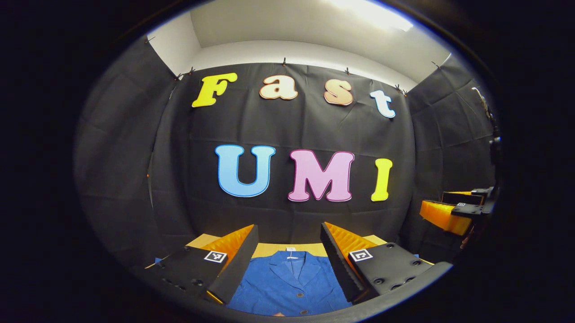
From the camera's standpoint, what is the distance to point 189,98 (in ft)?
2.490

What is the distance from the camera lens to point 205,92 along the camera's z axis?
76.2 cm

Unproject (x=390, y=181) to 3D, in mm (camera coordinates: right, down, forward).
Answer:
(663, 129, 750)

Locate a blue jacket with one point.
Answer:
[289, 286]

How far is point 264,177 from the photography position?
763 millimetres

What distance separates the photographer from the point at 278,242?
2.416 feet

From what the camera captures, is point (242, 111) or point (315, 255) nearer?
point (315, 255)

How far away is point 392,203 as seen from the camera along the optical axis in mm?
738

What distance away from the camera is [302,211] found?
0.753m

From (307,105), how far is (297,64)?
0.454 metres

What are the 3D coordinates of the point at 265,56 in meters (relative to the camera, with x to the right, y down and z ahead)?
(-0.181, -1.009, 0.858)

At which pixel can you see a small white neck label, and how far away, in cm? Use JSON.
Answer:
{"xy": [291, 248], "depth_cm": 65.9}

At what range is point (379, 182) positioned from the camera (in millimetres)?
751

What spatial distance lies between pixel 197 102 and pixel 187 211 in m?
0.833

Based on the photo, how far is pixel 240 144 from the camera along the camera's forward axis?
76.8 centimetres

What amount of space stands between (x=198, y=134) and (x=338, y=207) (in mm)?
970

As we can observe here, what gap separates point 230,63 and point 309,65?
64.2 cm

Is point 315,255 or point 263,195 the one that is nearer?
point 315,255

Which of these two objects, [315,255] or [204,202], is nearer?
[315,255]
